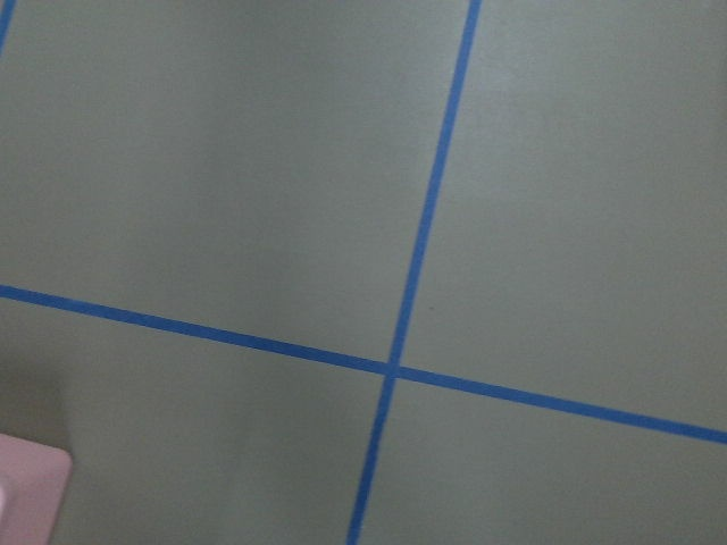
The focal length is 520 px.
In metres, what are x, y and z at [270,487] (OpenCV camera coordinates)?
(-0.075, 0.175, 0.421)

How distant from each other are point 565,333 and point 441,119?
0.682 feet

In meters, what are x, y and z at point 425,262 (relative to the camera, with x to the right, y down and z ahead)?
(0.052, -0.006, 0.439)

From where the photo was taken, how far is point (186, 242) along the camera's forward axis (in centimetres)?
44.3

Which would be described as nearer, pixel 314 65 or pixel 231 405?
pixel 231 405

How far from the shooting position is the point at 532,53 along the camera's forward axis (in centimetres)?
45.7

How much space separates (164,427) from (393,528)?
20.2 cm

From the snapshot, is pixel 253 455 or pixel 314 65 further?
pixel 314 65

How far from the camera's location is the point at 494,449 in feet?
1.386

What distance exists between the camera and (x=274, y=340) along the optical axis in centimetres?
43.3

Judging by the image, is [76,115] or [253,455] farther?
[76,115]

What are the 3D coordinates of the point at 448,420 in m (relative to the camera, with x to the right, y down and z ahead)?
(0.068, 0.122, 0.425)

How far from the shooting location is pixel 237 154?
45.1 cm

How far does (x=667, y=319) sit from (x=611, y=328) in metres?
0.047

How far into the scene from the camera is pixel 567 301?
0.434m

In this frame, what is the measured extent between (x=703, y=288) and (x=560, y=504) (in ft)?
0.700

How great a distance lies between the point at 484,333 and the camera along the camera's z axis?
432 millimetres

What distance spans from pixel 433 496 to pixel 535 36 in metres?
0.400

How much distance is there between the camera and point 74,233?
0.445m

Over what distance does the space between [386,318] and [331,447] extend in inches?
4.48

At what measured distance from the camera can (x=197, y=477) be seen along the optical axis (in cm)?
42.2
